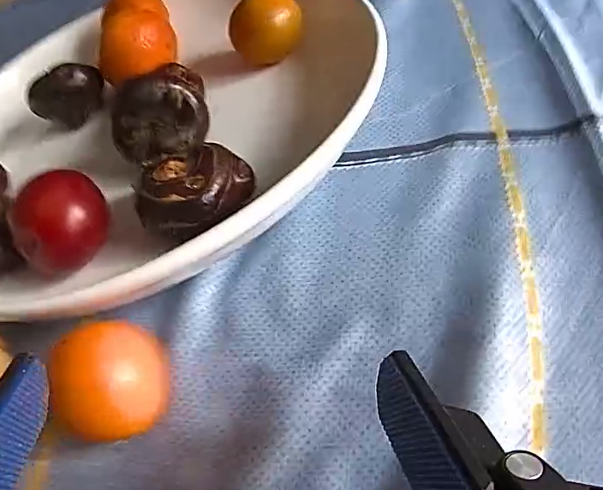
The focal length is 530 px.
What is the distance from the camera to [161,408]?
0.152 metres

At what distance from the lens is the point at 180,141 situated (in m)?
0.211

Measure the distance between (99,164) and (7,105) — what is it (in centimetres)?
11.1

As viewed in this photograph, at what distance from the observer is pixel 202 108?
0.213 meters

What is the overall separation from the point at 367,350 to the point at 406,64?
6.08 inches

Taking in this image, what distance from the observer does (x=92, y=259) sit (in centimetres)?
19.6

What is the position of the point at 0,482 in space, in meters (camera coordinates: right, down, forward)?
(-0.053, 0.045, 0.078)

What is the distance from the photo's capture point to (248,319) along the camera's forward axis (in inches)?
6.89

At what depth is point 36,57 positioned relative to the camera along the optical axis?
0.995 ft

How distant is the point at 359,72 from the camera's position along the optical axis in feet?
0.671

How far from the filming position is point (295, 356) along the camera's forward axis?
0.162 metres

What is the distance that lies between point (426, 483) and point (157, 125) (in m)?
0.171

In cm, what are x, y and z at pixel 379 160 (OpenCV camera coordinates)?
(3.2, -3.3, 20.9)

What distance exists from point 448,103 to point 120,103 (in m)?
0.142

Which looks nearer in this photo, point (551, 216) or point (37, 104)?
point (551, 216)

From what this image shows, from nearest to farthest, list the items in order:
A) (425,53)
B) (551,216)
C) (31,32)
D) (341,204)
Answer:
(551,216)
(341,204)
(425,53)
(31,32)

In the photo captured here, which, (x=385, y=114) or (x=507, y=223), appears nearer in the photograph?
(x=507, y=223)

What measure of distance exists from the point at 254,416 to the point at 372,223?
0.080 m

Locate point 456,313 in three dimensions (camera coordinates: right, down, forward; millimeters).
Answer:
(49, 21, 158)

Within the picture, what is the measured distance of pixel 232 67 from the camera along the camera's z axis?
10.67 inches

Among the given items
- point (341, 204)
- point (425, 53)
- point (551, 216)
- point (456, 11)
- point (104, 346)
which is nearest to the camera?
point (104, 346)

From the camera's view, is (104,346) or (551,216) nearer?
(104,346)

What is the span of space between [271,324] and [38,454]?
0.306ft
